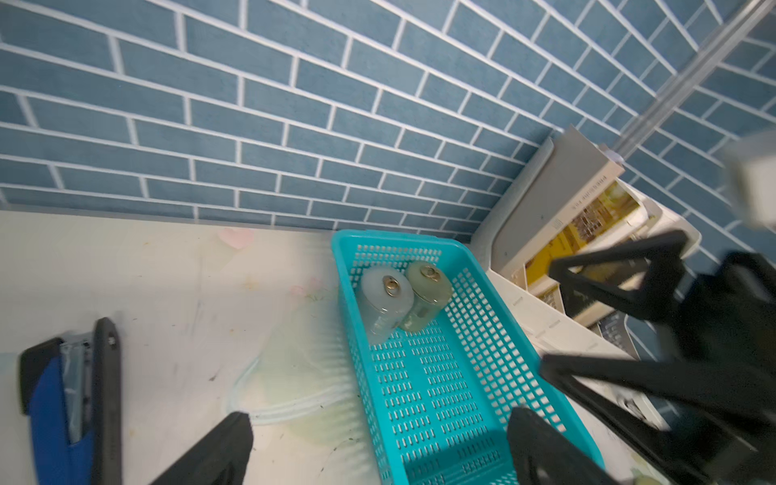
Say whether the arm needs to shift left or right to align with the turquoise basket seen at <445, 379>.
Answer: Easy: right.
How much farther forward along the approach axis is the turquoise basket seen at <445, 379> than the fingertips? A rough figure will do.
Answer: 24 cm more.
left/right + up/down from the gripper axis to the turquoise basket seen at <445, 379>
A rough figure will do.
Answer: It's 10 cm right and 26 cm down.
